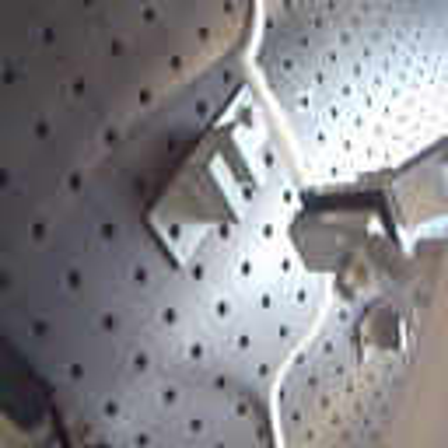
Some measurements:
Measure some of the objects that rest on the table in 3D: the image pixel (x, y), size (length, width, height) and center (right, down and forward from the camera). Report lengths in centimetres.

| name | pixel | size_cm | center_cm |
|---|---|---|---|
| gray metal bracket | [204, 194] | [8.8, 3.1, 3.0] | [0.1, -2.2, 19.7] |

